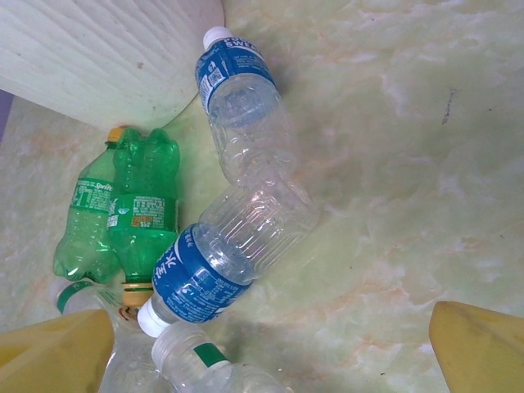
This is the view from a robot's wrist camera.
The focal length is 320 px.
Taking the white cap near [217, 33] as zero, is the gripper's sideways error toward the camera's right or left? Right
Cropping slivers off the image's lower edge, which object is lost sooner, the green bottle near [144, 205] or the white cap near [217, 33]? The green bottle
